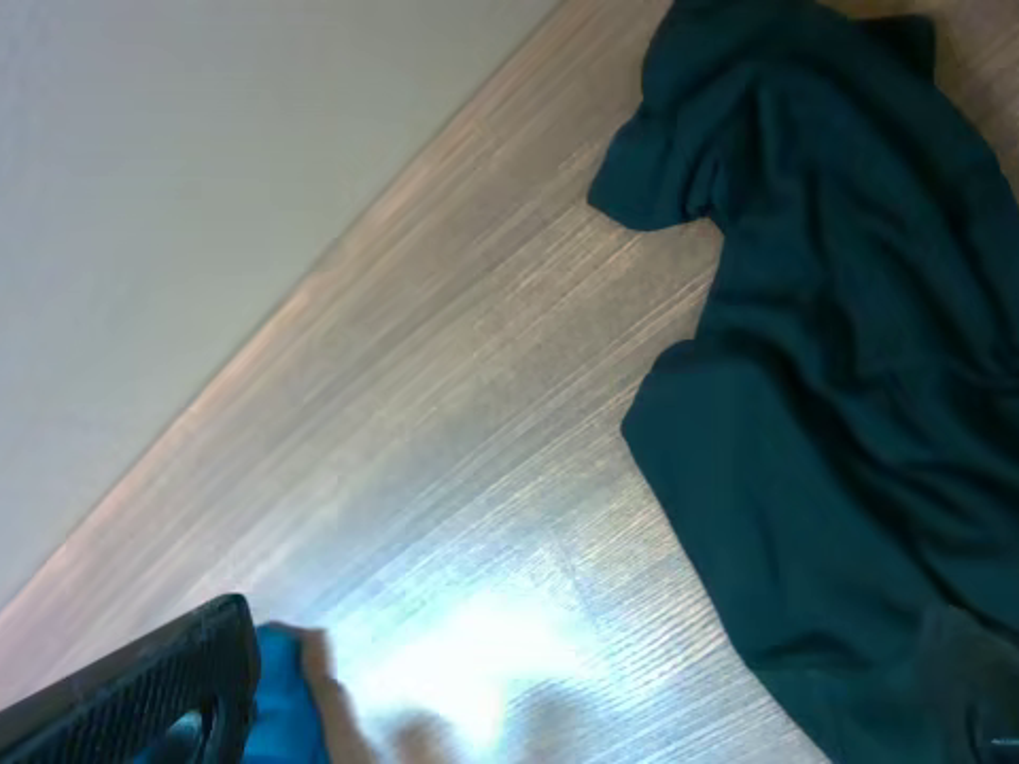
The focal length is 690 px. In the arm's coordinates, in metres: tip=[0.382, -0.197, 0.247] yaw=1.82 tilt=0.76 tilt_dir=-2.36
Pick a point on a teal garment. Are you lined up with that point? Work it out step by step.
Teal garment: at (956, 423)
Where the gripper would land if lowered vertically: (833, 560)
Error right in the image ≈ 0.051 m
Error up in the image ≈ 0.056 m
Image right, in the arm's axes = (cos(yaw), sin(yaw)) = (cos(1.82), sin(1.82)) = (-0.247, 0.969)
Image up, in the arm's axes = (-sin(yaw), cos(yaw)) = (-0.969, -0.247)
Move = error right × image right + error up × image up = 0.051 × (-0.247, 0.969) + 0.056 × (-0.969, -0.247) = (-0.067, 0.036) m
Target = tip + move = (0.382, -0.197) + (-0.067, 0.036) = (0.315, -0.161) m
Length of the move = √((-0.067)² + 0.036²) = 0.076 m
Lined up (within 0.02 m)? 0.076 ≥ 0.02, so no
